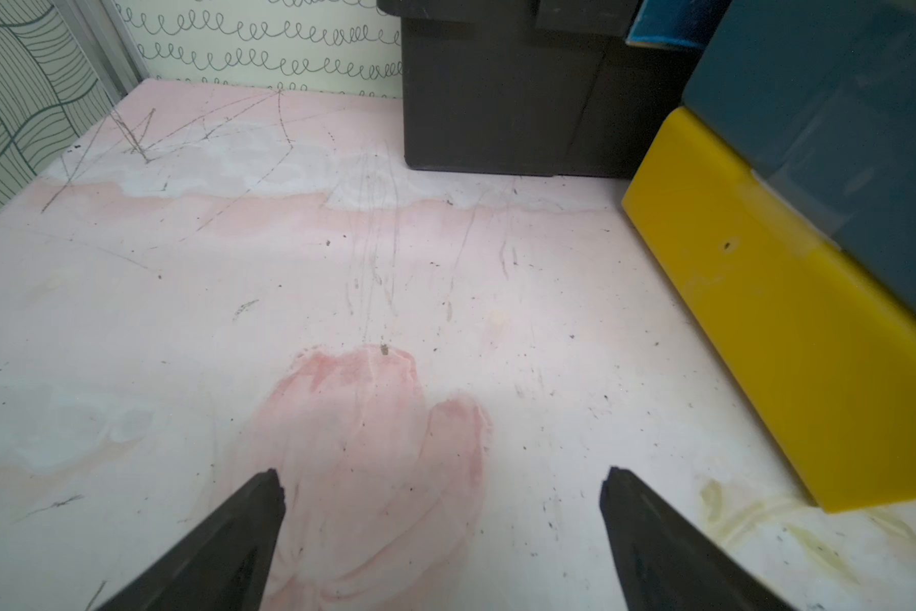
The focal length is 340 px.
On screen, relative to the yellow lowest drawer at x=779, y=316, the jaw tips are lower.
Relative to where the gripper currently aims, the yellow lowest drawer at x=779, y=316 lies 16 cm right and 1 cm up.
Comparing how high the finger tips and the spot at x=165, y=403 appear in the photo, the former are lower.
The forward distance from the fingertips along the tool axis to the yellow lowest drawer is 8 cm.
